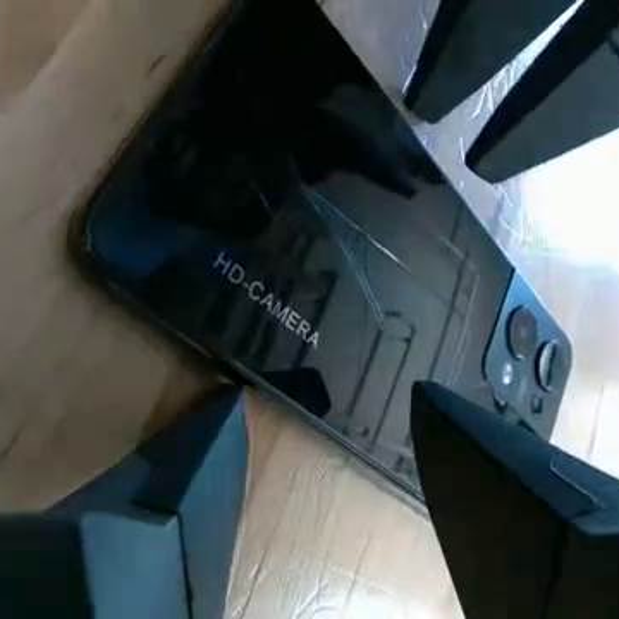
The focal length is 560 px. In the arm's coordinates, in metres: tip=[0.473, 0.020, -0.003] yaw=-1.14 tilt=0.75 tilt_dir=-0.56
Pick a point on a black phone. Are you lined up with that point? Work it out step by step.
Black phone: pixel (306, 327)
Spot straight below the gripper: (316, 400)
Error right in the picture ≈ -0.003 m
Error up in the picture ≈ 0.016 m
Picture right, in the arm's axes = (cos(yaw), sin(yaw)) = (cos(-1.14), sin(-1.14)) = (0.418, -0.909)
Picture up, in the arm's axes = (-sin(yaw), cos(yaw)) = (0.909, 0.418)
Move = error right * picture right + error up * picture up = -0.003 * (0.418, -0.909) + 0.016 * (0.909, 0.418) = (0.013, 0.009) m
Target = tip + move = (0.473, 0.020) + (0.013, 0.009) = (0.486, 0.029) m
Distance to move = sqrt(0.013^2 + 0.009^2) = 0.016 m
Lined up (within 0.02 m)? 0.016 < 0.02, so yes
